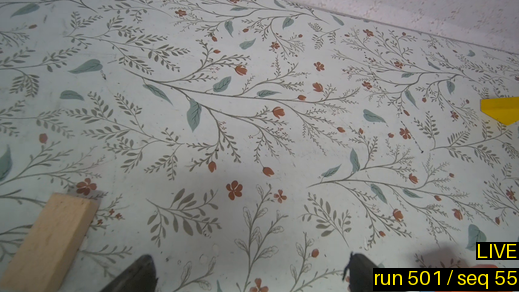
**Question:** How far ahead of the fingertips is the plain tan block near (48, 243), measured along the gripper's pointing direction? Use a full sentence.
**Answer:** The gripper's remaining advance to be level with the plain tan block near (48, 243) is 1.6 in.

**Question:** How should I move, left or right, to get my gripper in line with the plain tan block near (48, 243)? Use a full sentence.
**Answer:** To bring the tool in line with the plain tan block near (48, 243), nudge it left.

